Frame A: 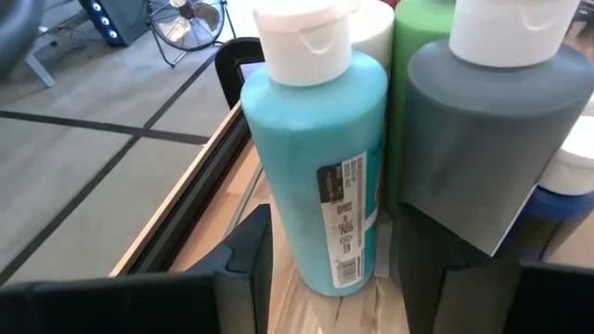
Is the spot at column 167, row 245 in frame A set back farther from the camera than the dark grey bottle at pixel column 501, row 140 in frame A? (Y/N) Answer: Y
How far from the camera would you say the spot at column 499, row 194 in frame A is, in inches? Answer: Approximately 3.6 inches
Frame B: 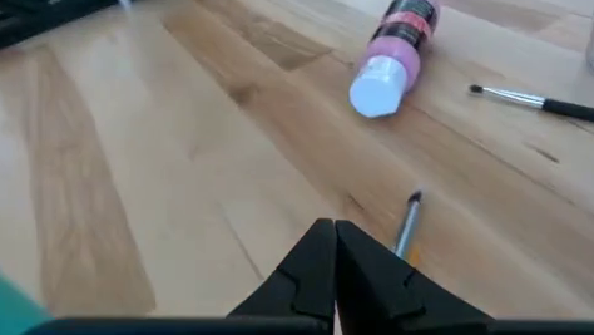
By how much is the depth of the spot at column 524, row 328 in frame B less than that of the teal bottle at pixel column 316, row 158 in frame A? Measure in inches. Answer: 2.1 inches
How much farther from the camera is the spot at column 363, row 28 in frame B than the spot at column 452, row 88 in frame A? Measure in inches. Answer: 9.0 inches
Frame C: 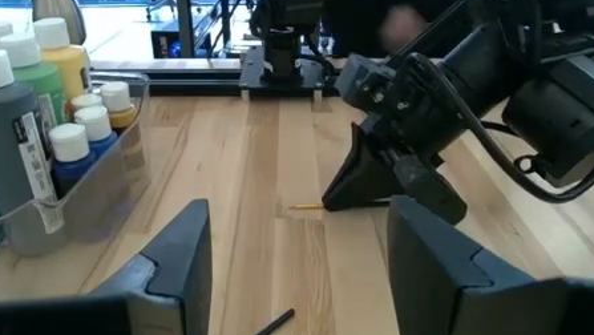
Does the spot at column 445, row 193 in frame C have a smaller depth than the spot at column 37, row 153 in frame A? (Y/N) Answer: Y
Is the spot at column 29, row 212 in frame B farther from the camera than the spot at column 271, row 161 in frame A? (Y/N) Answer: Y
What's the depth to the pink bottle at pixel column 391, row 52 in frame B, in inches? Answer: Approximately 8.6 inches
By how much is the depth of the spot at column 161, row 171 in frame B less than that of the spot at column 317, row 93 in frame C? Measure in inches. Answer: 15.6 inches
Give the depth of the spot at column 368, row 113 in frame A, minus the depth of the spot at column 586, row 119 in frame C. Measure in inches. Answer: -8.6 inches
